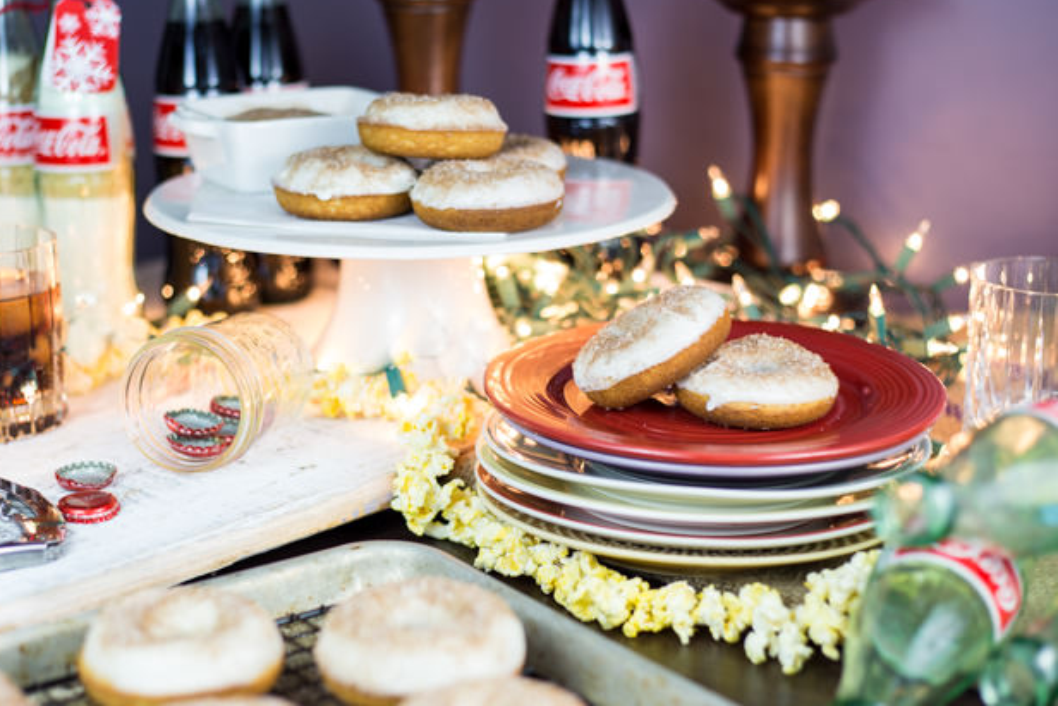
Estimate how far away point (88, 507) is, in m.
0.884
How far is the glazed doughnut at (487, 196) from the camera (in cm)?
100.0
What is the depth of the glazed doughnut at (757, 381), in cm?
81.0
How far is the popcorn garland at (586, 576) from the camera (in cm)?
77.2
